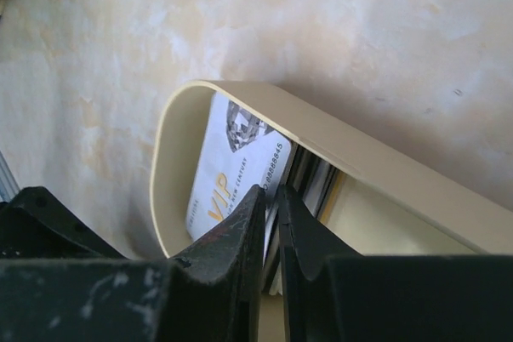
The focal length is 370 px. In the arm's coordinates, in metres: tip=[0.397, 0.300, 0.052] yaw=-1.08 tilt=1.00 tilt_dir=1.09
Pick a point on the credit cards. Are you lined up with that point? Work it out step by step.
Credit cards: pixel (236, 160)
Going straight down, the gripper lands at: (272, 191)
Gap right in the image ≈ -0.022 m
Gap up in the image ≈ 0.010 m
Image right, in the arm's axes = (cos(yaw), sin(yaw)) = (cos(-1.08), sin(-1.08)) = (0.471, -0.882)
Image up, in the arm's axes = (-sin(yaw), cos(yaw)) = (0.882, 0.471)
Move = gap right × image right + gap up × image up = -0.022 × (0.471, -0.882) + 0.010 × (0.882, 0.471) = (-0.002, 0.024) m
New position = tip + move = (0.397, 0.300) + (-0.002, 0.024) = (0.395, 0.324) m
Length of the move = √((-0.002)² + 0.024²) = 0.024 m
Lined up (within 0.02 m)? 0.024 ≥ 0.02, so no
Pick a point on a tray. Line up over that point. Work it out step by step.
Tray: pixel (397, 168)
Going straight down, the gripper lands at: (272, 191)
Gap right in the image ≈ 0.048 m
Gap up in the image ≈ 0.014 m
Image right, in the arm's axes = (cos(yaw), sin(yaw)) = (cos(-1.08), sin(-1.08)) = (0.471, -0.882)
Image up, in the arm's axes = (-sin(yaw), cos(yaw)) = (0.882, 0.471)
Move = gap right × image right + gap up × image up = 0.048 × (0.471, -0.882) + 0.014 × (0.882, 0.471) = (0.035, -0.036) m
New position = tip + move = (0.397, 0.300) + (0.035, -0.036) = (0.432, 0.264) m
Length of the move = √(0.035² + (-0.036)²) = 0.050 m
Lined up before moving (within 0.02 m)? 0.050 ≥ 0.02, so no
